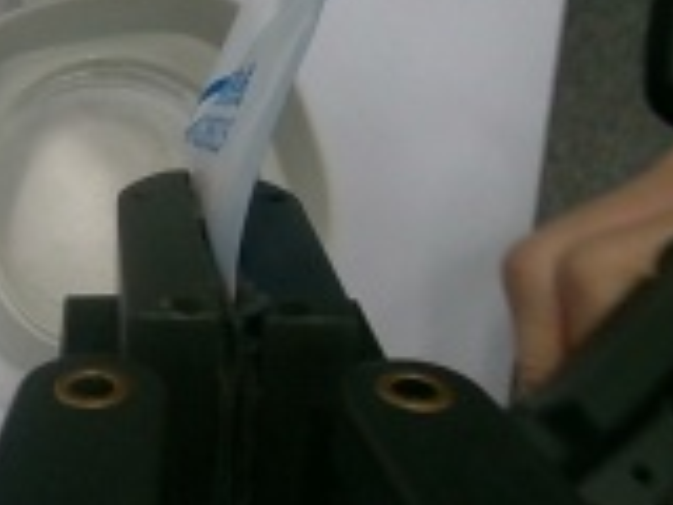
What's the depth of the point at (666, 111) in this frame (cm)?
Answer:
39.6 cm
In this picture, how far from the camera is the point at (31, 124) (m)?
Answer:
0.201 m
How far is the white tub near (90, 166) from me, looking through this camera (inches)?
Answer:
8.3 in
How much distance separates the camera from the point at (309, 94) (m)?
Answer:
0.323 m
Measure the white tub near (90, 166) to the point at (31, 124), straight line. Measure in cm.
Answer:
1.8 cm
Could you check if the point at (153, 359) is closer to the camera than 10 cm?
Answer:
Yes
